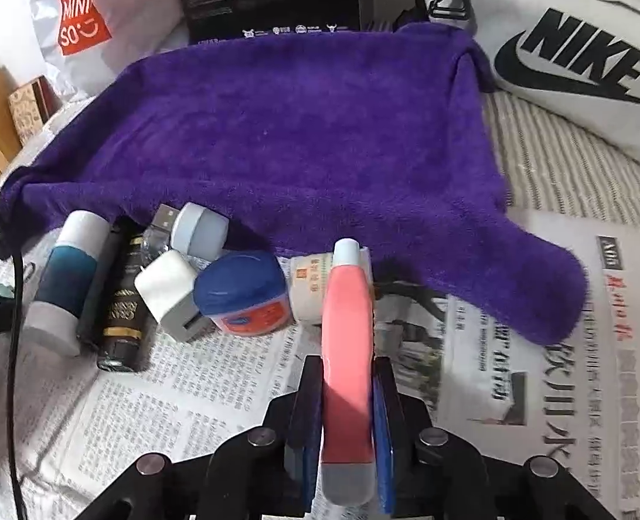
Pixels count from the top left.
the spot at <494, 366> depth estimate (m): 0.128
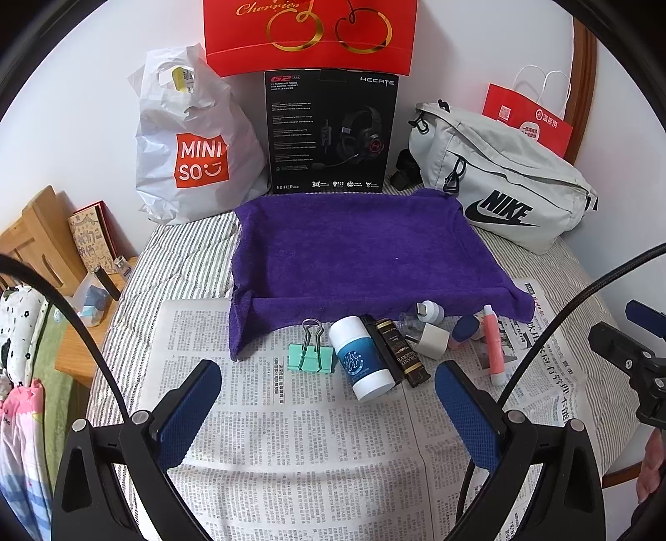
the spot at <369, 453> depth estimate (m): 0.184
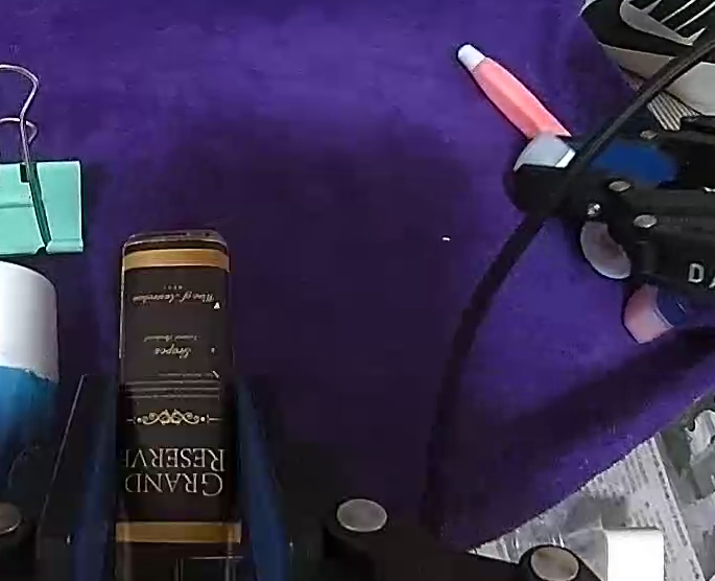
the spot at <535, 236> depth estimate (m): 0.243
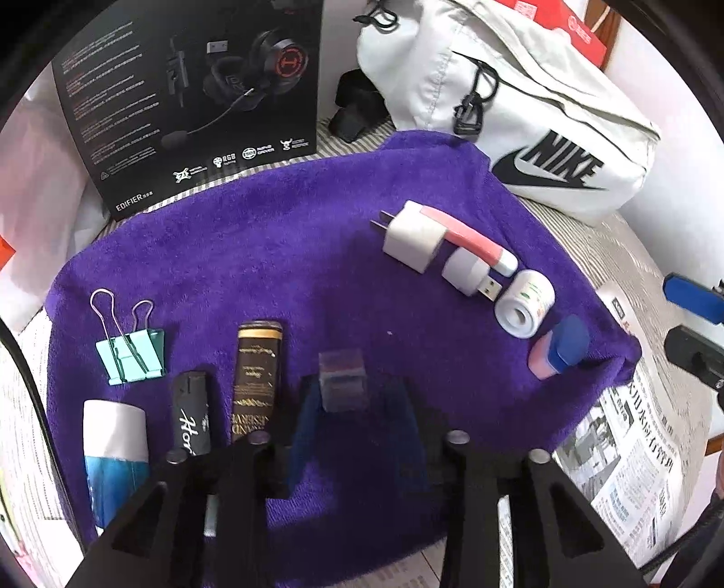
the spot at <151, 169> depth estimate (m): 0.161
